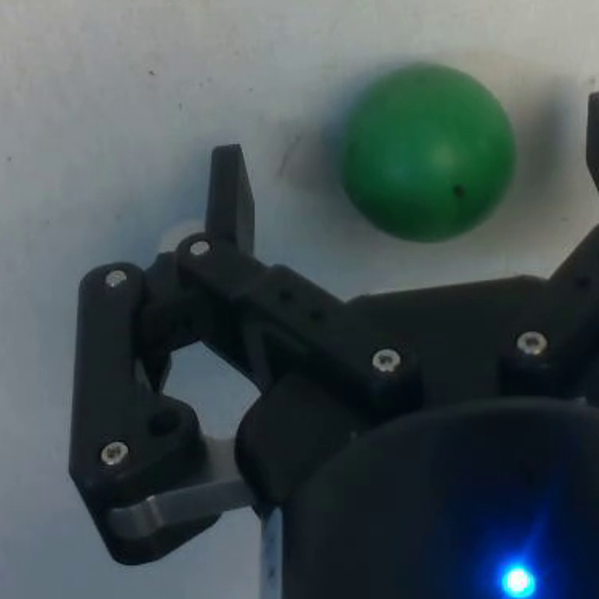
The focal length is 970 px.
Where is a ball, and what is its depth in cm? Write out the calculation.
Location: (431, 151)
Endpoints: (381, 229), (472, 78)
Size in pixels = √((472 - 381)² + (229 - 78)²) = 176 px
Physical size ≈ 4.1 cm
Depth = focal length · physical size / size in pixels = 970 · 4.1 / 176 = 22.6 cm
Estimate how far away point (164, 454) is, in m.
0.145
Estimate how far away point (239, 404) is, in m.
0.319
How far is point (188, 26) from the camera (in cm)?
23.9
